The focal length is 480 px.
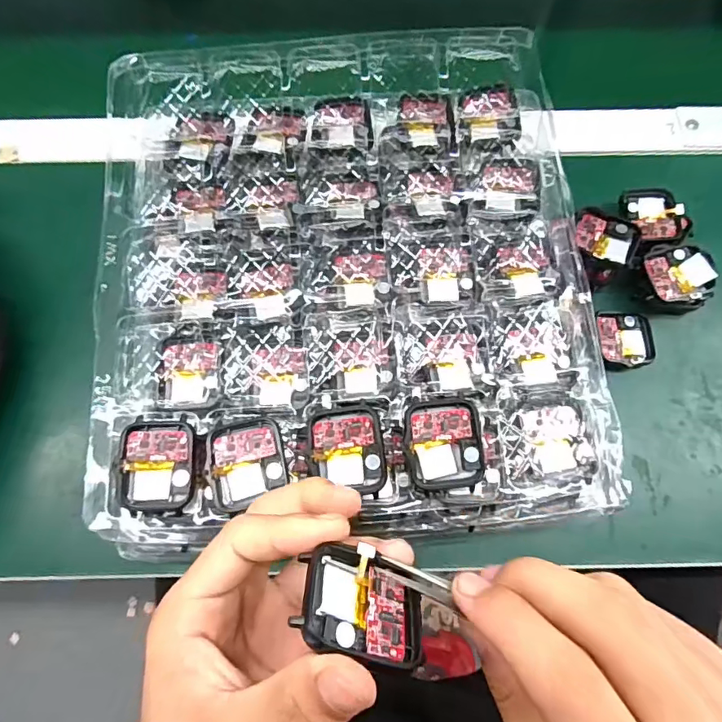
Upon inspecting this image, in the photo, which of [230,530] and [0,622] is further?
[0,622]

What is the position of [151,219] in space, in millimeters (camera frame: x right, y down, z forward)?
(-124, -84, 286)

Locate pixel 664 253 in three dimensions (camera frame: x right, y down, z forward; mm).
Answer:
(203, -72, 323)

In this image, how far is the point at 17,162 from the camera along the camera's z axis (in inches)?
14.87

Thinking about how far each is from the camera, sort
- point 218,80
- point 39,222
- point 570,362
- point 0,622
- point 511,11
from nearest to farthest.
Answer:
point 570,362
point 218,80
point 39,222
point 511,11
point 0,622

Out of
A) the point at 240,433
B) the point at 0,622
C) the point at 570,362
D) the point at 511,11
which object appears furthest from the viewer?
the point at 0,622

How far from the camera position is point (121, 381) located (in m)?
0.26

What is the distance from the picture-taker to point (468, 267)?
28.1 centimetres

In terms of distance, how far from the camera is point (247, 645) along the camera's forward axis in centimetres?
19.9

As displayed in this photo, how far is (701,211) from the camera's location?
360 millimetres

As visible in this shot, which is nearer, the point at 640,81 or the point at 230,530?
the point at 230,530

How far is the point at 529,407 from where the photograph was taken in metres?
0.26

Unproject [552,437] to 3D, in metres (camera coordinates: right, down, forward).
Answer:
(0.100, 0.040, 0.251)

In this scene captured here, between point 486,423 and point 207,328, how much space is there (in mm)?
163

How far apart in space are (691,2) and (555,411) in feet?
4.60

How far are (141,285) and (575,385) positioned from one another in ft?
0.83

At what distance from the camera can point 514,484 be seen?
248 millimetres

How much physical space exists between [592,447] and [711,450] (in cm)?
12.7

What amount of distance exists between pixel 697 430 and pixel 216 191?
1.123ft

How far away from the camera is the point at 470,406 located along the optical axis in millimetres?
243

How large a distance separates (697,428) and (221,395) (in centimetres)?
30.2

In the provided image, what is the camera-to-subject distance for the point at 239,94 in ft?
1.00

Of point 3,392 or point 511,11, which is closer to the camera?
point 3,392
